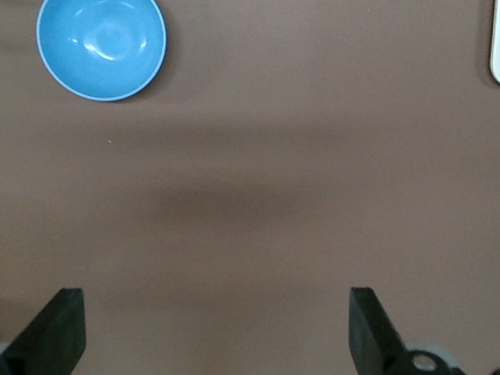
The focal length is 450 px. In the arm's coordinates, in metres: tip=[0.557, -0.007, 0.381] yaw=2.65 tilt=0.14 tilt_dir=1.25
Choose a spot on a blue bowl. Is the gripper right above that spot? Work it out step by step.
Blue bowl: at (100, 23)
Spot straight below the gripper: (230, 108)
Error right in the picture ≈ -0.143 m
Error up in the picture ≈ 0.102 m
Picture right, in the arm's axes = (cos(yaw), sin(yaw)) = (cos(2.65), sin(2.65)) = (-0.882, 0.472)
Picture up, in the arm's axes = (-sin(yaw), cos(yaw)) = (-0.472, -0.882)
Move = error right * picture right + error up * picture up = -0.143 * (-0.882, 0.472) + 0.102 * (-0.472, -0.882) = (0.078, -0.157) m
Goal = tip + move = (0.557, -0.007) + (0.078, -0.157) = (0.635, -0.164) m
Length of the move = sqrt(0.078^2 + (-0.157)^2) = 0.175 m
Lined up (within 0.02 m)? 0.175 >= 0.02, so no
